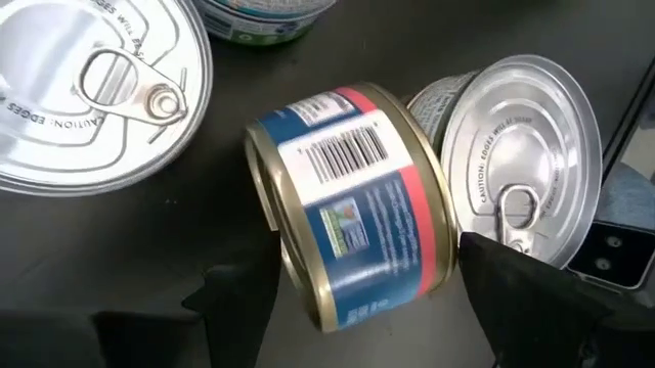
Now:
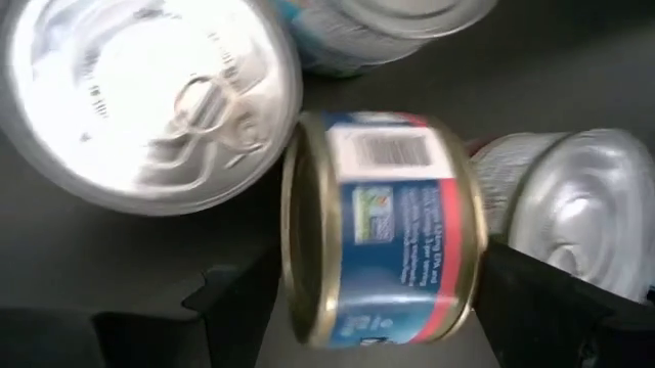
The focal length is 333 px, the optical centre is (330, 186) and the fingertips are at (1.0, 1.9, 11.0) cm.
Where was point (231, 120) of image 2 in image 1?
[143, 93]
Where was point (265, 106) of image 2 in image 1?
[179, 77]
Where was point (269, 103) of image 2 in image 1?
[182, 72]
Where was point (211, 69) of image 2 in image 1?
[112, 40]
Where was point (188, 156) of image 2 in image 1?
[101, 135]
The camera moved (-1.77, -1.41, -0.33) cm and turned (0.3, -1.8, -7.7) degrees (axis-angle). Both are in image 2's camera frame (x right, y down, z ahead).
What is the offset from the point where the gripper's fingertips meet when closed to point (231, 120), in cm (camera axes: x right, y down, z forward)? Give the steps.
In image 1: (143, 93)
Lens distortion: small
Without the rotation = (143, 93) rotated by (-0.3, 1.8, 7.7) degrees = (170, 73)
Shift in x = 170 − 231 = -61 px
Pixels from centre = 170 − 330 = -160 px
Depth = (focal length × move right − pixels from centre × move ahead) ÷ shift = (333 × (-1.77) − (-160) × (-0.33)) ÷ (-61) = (-589.41 − 52.8) ÷ (-61) = -642.21 ÷ (-61) = 10.5 cm
Right of the camera = (x − centre x) × depth ÷ focal length = (231 − 330) × 10.5 ÷ 333 = -3.1 cm
Down from the camera = (y − centre y) × depth ÷ focal length = (120 − 186) × 10.5 ÷ 333 = -2.1 cm
Offset = (right, down, depth) − fingertips = (-3.1, -2.1, 10.5) − (1.0, 1.9, 11.0) = (-4.1, -4.0, -0.5) cm
If I closed now, would that point be between the fingertips? no
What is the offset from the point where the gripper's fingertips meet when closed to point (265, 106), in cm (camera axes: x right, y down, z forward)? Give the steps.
In image 1: (179, 77)
Lens distortion: small
Without the rotation = (179, 77) rotated by (-0.3, 1.8, 7.7) degrees = (207, 62)
Shift in x = 207 − 265 = -58 px
Pixels from centre = 207 − 330 = -123 px
Depth = (focal length × move right − pixels from centre × move ahead) ÷ shift = (333 × (-1.77) − (-123) × (-0.33)) ÷ (-58) = (-589.41 − 40.59) ÷ (-58) = -630 ÷ (-58) = 10.9 cm
Right of the camera = (x − centre x) × depth ÷ focal length = (265 − 330) × 10.9 ÷ 333 = -2.1 cm
Down from the camera = (y − centre y) × depth ÷ focal length = (106 − 186) × 10.9 ÷ 333 = -2.6 cm
Offset = (right, down, depth) − fingertips = (-2.1, -2.6, 10.9) − (1.0, 1.9, 11.0) = (-3.1, -4.5, -0.1) cm
If I closed now, would that point be between the fingertips? no
